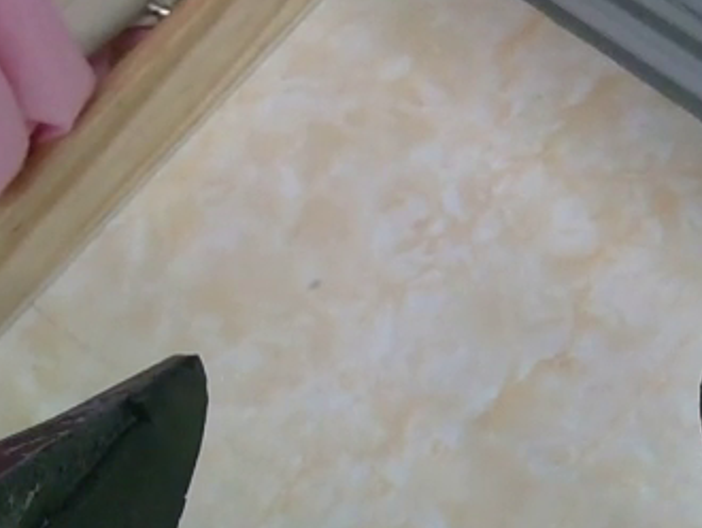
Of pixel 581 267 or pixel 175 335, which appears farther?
pixel 175 335

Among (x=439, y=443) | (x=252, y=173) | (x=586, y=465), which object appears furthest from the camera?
(x=252, y=173)

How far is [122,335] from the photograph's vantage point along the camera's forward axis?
418 millimetres

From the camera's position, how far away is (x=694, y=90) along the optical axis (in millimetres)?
372

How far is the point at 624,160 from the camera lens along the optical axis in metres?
0.36

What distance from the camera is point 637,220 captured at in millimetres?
346

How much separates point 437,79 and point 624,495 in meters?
0.21

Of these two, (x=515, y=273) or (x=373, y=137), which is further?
(x=373, y=137)

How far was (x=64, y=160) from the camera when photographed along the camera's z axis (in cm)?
40.0

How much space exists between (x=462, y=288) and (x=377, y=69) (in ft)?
0.41

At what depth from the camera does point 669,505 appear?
307 millimetres

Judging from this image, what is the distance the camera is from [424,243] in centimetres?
37.8

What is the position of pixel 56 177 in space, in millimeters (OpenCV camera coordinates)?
(-133, -39, 403)

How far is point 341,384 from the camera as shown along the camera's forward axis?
37.1cm

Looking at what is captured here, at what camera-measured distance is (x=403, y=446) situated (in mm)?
353

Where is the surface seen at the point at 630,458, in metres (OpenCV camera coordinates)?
(0.111, 0.077, 0.318)

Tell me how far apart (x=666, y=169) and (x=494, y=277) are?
0.09 metres

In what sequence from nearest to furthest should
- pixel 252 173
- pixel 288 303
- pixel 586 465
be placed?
pixel 586 465 → pixel 288 303 → pixel 252 173

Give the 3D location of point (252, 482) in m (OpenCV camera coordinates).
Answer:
(-0.042, 0.095, 0.372)

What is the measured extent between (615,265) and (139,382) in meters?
0.25

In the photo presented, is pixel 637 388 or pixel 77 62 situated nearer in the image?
pixel 637 388

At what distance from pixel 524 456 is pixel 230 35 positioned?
24.3cm

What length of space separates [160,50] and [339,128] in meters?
0.09
